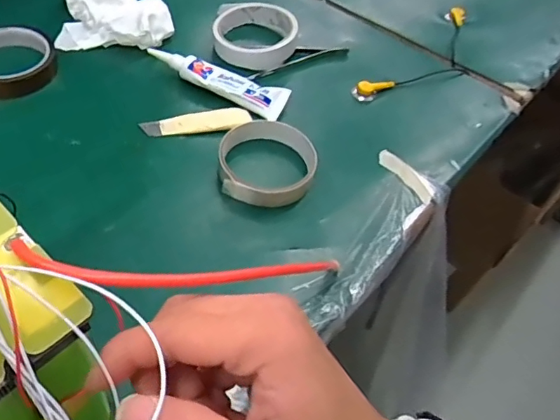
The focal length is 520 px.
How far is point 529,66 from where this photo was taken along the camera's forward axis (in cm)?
60.4

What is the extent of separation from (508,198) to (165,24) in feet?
2.368

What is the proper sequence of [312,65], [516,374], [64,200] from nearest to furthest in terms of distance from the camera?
[64,200] < [312,65] < [516,374]

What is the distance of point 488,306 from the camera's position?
64.88 inches

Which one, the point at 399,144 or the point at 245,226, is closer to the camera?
the point at 245,226

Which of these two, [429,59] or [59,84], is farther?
[429,59]

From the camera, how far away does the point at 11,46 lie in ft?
1.588

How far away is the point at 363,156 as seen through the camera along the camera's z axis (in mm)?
491

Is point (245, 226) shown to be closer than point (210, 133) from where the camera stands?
Yes

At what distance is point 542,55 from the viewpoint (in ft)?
1.979

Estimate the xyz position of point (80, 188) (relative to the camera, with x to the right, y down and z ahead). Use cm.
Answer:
(-16.4, -1.8, 41.3)

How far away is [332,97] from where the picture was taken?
534mm

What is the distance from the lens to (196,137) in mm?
473

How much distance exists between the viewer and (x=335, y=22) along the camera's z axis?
0.604 m

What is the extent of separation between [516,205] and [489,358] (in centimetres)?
95.9

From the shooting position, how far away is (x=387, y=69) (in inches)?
22.43

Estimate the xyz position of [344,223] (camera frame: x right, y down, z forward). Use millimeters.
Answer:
(50, 10, 427)

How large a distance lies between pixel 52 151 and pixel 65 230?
91 millimetres

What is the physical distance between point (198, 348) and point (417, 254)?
35.9 centimetres

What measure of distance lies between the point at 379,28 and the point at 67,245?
424mm

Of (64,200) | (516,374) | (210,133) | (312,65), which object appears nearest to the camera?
(64,200)

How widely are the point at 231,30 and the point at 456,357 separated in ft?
5.052

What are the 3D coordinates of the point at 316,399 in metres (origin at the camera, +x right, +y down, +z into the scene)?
(0.013, 0.069, 0.198)
